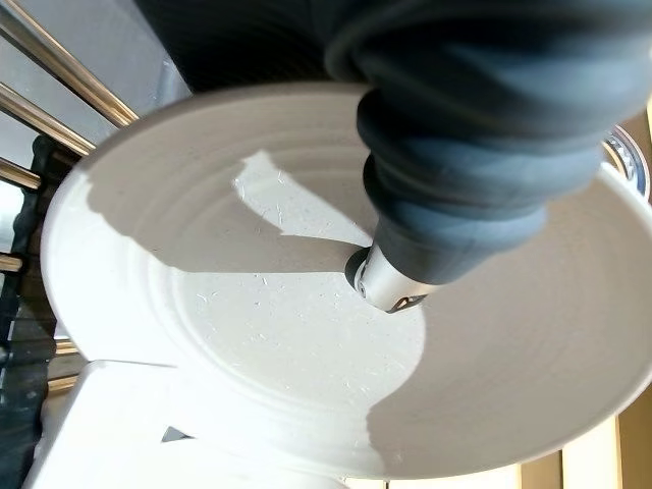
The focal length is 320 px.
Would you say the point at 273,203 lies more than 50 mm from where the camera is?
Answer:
yes
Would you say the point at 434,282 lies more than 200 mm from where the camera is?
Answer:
no
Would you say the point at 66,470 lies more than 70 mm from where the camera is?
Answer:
yes
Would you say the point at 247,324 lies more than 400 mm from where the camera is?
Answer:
no
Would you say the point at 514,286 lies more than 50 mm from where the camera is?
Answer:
yes
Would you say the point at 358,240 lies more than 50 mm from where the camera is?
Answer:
yes
